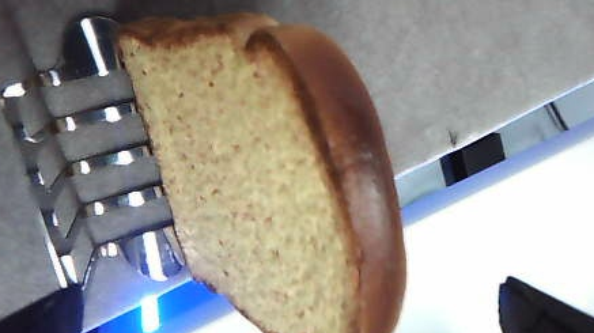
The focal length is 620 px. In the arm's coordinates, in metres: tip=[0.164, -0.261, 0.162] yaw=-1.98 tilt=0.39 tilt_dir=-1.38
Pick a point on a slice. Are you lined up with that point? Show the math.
Slice: at (257, 181)
Spot straight below the gripper: (210, 217)
Error right in the picture ≈ 0.006 m
Error up in the picture ≈ 0.018 m
Picture right, in the arm's axes = (cos(yaw), sin(yaw)) = (cos(-1.98), sin(-1.98)) = (-0.398, -0.917)
Picture up, in the arm's axes = (-sin(yaw), cos(yaw)) = (0.917, -0.398)
Move = error right * picture right + error up * picture up = 0.006 * (-0.398, -0.917) + 0.018 * (0.917, -0.398) = (0.014, -0.013) m
New position = tip + move = (0.164, -0.261) + (0.014, -0.013) = (0.178, -0.274) m
Distance to move = sqrt(0.014^2 + (-0.013)^2) = 0.019 m
Lined up (within 0.02 m)? 0.019 < 0.02, so yes
